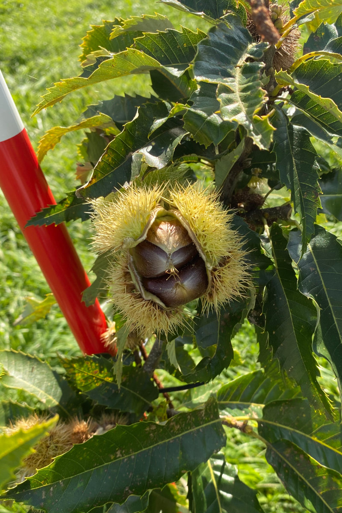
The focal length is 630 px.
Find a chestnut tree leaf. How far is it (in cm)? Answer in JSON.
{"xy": [292, 323], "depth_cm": 35.5}
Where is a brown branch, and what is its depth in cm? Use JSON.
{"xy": [234, 173], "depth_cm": 37.3}
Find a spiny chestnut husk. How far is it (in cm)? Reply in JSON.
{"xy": [168, 253], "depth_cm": 32.0}
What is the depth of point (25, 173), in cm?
39.6
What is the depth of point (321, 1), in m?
0.321
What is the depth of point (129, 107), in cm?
39.7
